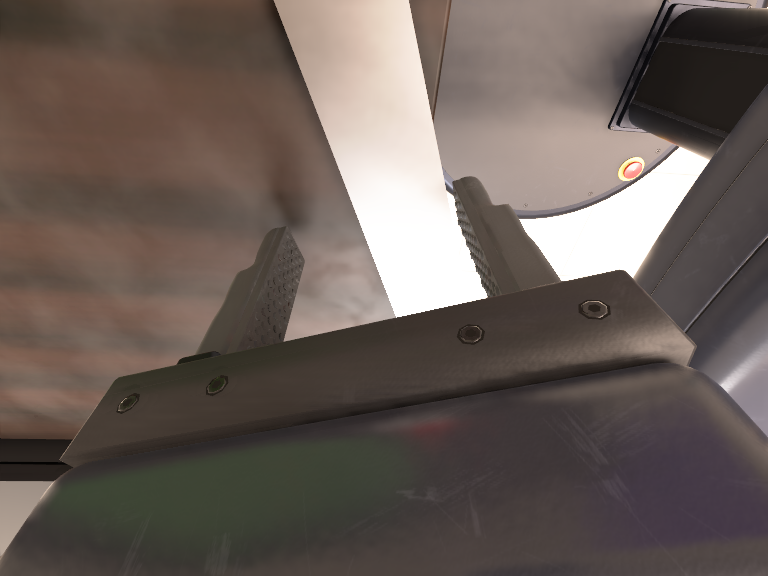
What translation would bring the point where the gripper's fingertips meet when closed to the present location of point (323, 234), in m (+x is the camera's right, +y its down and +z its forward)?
(-0.025, 0.002, 0.016)

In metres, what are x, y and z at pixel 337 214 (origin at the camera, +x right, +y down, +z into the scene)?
(-0.022, -0.034, 0.163)

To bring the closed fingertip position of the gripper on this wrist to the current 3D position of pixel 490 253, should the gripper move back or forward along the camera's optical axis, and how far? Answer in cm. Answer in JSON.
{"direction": "back", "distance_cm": 5.4}

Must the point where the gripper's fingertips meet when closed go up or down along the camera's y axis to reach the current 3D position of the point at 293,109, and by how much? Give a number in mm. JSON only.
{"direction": "up", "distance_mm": 41}

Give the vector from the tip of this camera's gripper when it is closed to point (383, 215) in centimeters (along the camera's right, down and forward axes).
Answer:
(0.5, -0.4, 0.2)

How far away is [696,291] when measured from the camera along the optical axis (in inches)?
6.48

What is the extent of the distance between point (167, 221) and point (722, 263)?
25.1 cm

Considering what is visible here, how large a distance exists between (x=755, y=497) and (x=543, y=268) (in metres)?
0.06

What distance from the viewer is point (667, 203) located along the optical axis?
3.344 ft

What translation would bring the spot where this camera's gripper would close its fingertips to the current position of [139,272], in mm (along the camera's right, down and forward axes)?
(-122, 20, 28)

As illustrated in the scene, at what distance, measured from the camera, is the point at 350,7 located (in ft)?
0.36

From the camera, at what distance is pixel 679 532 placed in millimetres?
35

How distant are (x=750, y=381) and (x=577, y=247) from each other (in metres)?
1.07

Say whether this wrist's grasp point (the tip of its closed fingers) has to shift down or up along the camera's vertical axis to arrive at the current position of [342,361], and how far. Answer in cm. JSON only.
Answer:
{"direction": "down", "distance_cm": 4.2}

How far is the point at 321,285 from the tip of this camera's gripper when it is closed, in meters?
0.05

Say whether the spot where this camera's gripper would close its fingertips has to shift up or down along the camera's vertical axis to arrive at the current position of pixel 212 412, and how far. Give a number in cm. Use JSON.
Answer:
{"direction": "down", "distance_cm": 5.1}

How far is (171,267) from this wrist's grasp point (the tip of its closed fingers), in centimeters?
10.9

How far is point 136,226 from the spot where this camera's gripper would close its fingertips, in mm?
112

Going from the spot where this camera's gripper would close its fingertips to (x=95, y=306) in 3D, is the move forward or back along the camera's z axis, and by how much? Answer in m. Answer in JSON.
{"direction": "forward", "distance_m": 0.041}

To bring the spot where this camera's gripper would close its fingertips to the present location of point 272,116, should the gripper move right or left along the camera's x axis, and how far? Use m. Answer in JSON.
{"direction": "left", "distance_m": 0.039}
